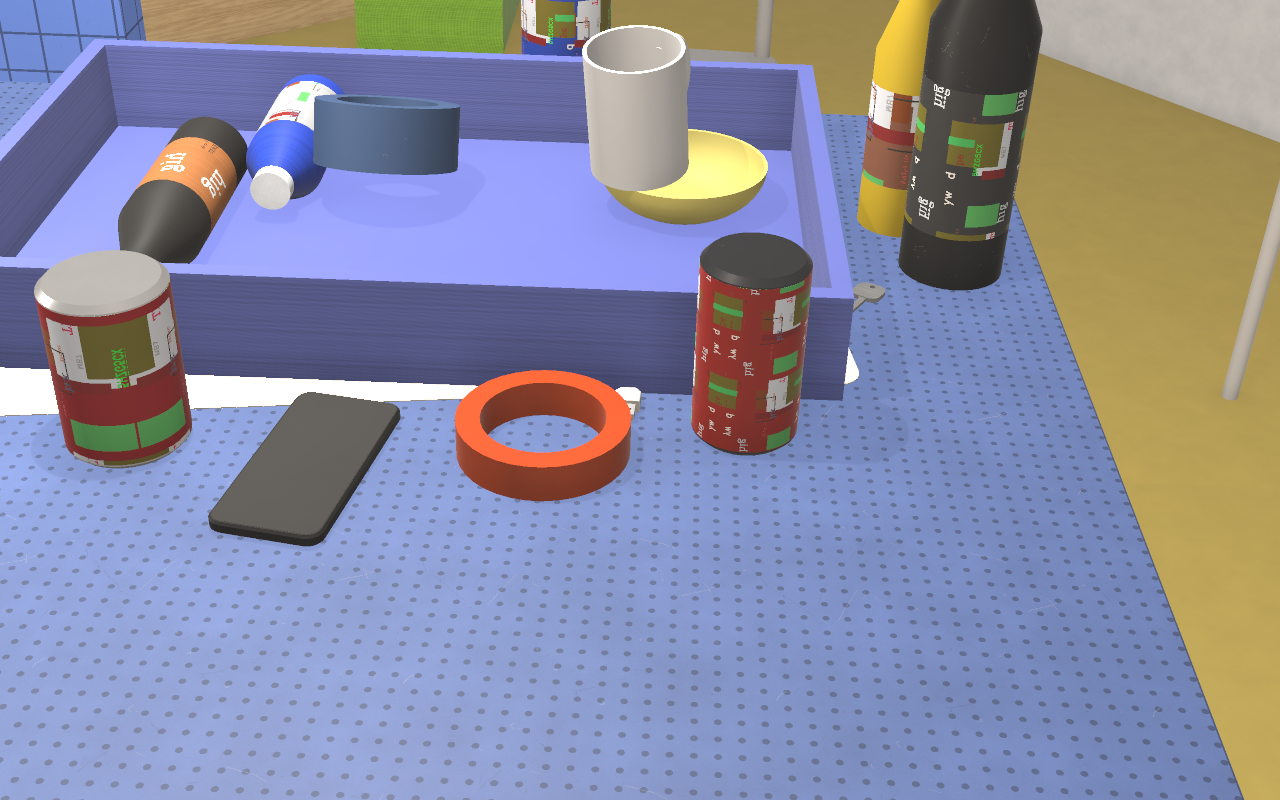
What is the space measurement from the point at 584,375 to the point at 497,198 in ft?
0.938

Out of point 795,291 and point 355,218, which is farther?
point 355,218

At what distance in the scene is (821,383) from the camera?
3.278ft

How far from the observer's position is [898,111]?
1.152 meters

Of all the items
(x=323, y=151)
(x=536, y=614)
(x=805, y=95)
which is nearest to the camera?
(x=536, y=614)

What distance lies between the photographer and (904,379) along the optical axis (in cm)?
103.0

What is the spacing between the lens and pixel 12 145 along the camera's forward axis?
44.19 inches

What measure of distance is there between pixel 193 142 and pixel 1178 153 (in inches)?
116.76

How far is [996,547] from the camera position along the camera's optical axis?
0.881m

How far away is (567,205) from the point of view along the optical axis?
1229 mm

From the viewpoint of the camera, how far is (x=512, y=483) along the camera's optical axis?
0.902 meters

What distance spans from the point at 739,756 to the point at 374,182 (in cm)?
67.1

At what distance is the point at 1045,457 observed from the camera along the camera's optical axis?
95.8 cm

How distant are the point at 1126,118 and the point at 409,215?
9.812 feet

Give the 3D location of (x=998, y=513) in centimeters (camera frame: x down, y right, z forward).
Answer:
(6.6, 20.8, 90.8)

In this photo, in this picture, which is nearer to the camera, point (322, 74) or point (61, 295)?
point (61, 295)

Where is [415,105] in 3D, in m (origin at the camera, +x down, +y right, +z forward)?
(-0.229, -0.174, 1.213)
